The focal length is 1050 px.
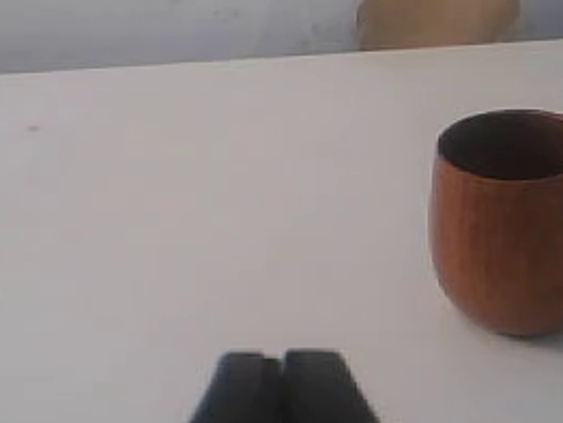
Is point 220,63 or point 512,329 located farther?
point 220,63

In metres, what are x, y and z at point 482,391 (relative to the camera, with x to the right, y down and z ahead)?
(0.077, 0.069, 0.417)

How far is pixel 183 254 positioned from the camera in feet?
1.724

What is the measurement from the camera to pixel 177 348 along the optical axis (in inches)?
18.05

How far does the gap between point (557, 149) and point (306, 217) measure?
0.148m

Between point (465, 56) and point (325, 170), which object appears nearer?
point (325, 170)

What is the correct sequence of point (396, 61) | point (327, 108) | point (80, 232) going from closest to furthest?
1. point (80, 232)
2. point (327, 108)
3. point (396, 61)

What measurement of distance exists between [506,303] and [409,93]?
271 millimetres

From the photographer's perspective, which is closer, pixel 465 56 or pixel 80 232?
pixel 80 232

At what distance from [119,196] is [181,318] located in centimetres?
13.1

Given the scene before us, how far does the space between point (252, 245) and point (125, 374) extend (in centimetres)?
10.6

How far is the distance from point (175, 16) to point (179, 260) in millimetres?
296

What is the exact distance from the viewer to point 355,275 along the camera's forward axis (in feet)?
1.622

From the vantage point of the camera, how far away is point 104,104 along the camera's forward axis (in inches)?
27.73

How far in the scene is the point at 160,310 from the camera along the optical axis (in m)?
0.485

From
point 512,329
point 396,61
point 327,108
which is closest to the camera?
point 512,329

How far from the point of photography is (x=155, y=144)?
64.0cm

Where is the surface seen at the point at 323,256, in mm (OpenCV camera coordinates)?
(20, 22, 512)

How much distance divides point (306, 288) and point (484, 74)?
0.263m

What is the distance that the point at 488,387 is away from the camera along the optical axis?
0.419 m

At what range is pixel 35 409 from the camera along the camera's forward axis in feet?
1.423

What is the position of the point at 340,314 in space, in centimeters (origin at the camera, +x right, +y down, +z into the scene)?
(2.6, 4.5, 46.9)

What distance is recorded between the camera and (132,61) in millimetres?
784
